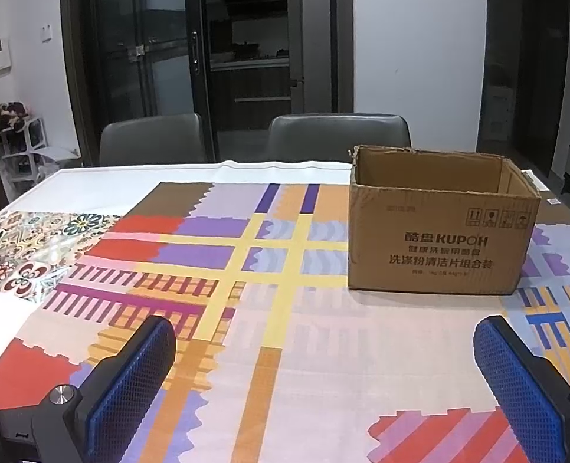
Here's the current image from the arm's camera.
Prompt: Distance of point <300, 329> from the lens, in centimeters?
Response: 42.2 centimeters.

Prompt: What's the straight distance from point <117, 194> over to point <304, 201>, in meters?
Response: 0.470 meters.

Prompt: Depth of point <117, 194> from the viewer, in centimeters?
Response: 82.8 centimeters.

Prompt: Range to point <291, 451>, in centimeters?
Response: 28.7 centimeters.

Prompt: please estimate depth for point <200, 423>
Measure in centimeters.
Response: 31.6 centimeters.

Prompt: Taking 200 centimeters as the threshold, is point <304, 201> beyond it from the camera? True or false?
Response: False.

